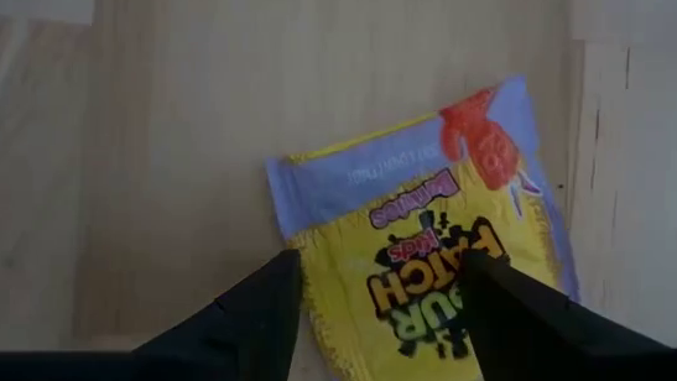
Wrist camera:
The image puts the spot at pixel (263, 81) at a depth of four inches.
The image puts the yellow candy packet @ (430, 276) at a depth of four inches.
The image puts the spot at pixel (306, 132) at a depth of four inches.
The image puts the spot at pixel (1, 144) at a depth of four inches.
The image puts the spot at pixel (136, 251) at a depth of four inches.
